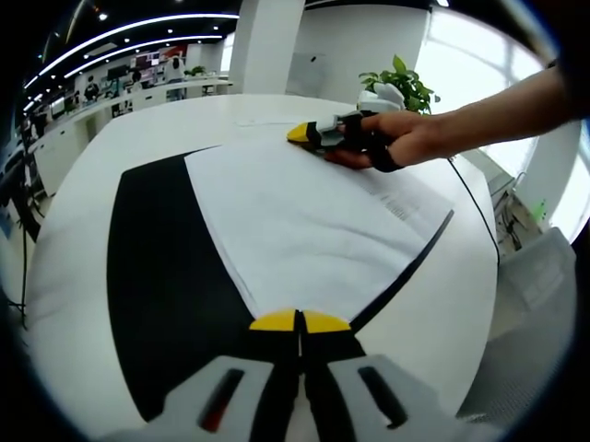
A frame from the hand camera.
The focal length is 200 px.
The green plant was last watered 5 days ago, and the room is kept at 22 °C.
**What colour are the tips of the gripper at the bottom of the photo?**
Yellow

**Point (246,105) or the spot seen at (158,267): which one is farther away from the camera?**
Point (246,105).

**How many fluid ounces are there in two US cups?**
There are 16 US fluid ounces in two US cups.

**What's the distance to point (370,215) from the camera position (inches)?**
8.2 in.

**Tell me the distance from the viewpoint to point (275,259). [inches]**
6.0 in.

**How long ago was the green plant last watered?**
5 days ago

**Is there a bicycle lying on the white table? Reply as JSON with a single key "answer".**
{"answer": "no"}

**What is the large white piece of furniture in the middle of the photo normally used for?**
Working at or putting things on

